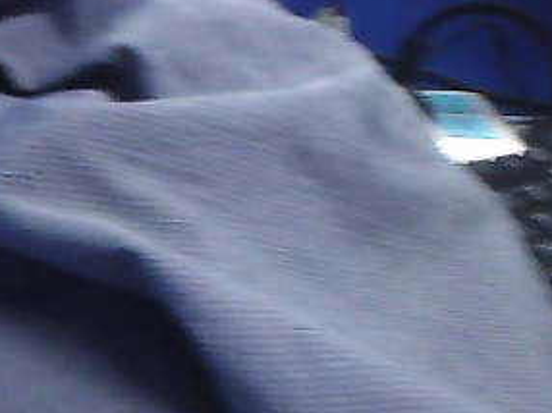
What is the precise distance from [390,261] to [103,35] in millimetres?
104

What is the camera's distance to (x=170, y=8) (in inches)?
10.04

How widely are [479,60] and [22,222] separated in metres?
0.432

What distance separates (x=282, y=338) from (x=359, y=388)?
2.1 centimetres

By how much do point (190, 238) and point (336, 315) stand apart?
4.3cm

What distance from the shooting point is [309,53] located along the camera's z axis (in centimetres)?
27.3

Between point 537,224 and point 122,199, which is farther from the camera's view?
point 537,224

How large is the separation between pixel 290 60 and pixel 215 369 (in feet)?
0.367

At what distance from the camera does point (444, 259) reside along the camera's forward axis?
0.262m

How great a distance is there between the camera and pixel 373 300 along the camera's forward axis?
0.774 feet

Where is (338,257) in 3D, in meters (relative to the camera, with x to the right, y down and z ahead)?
(0.017, 0.014, 0.237)

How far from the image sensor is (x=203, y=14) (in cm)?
26.1

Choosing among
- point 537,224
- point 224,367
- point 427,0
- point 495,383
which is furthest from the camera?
point 427,0

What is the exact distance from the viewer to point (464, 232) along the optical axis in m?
0.273

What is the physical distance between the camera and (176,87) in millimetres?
239

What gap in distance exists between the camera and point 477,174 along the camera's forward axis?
1.474ft

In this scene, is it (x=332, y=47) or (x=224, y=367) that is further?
(x=332, y=47)

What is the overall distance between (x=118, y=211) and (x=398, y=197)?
91 mm

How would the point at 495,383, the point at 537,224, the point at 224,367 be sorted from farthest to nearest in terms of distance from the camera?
the point at 537,224 > the point at 495,383 > the point at 224,367

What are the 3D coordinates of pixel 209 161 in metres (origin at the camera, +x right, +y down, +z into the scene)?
(-0.017, -0.012, 0.222)

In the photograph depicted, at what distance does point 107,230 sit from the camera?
196mm

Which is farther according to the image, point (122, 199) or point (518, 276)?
point (518, 276)

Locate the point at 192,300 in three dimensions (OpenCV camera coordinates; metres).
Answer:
(-0.018, 0.020, 0.191)
